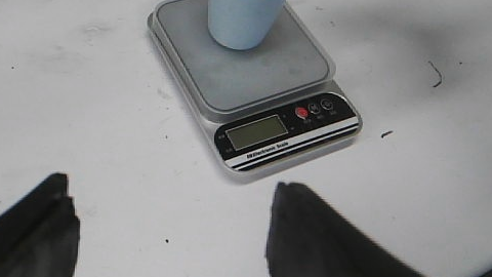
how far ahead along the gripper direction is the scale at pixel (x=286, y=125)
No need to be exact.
About 13 in, forward only.

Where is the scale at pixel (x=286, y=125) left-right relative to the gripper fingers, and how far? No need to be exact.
That's 4 in right.

